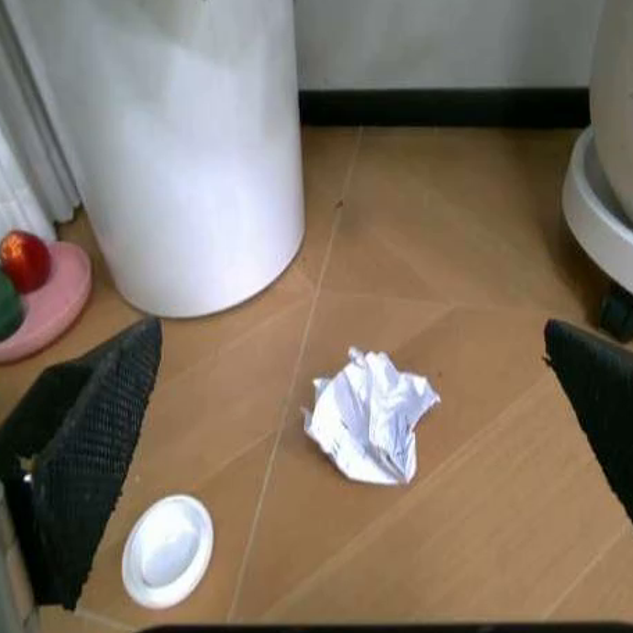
paper position in the image - <367, 418>
